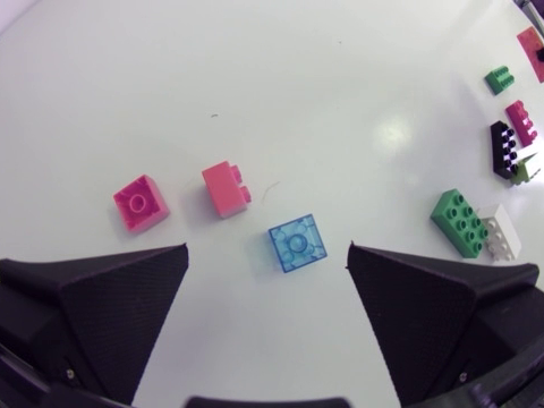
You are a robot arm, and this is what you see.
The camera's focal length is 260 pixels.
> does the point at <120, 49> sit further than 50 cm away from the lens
nope
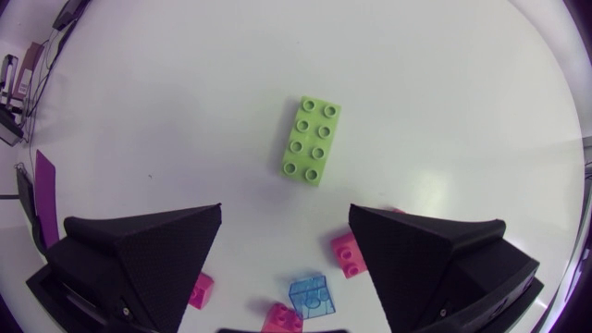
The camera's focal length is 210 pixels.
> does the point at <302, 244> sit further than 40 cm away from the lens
nope
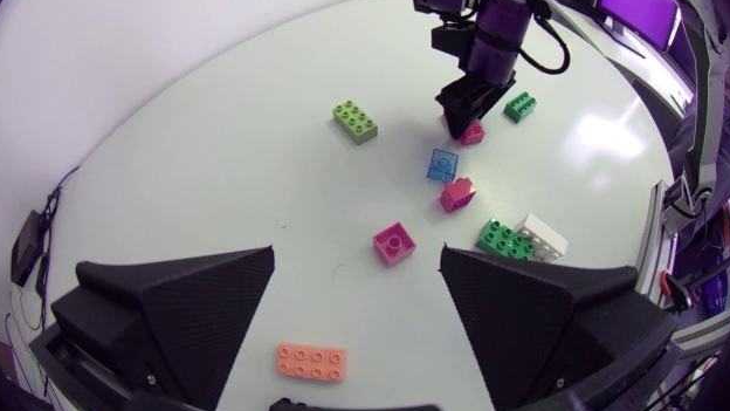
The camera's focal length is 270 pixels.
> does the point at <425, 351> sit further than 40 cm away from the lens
nope
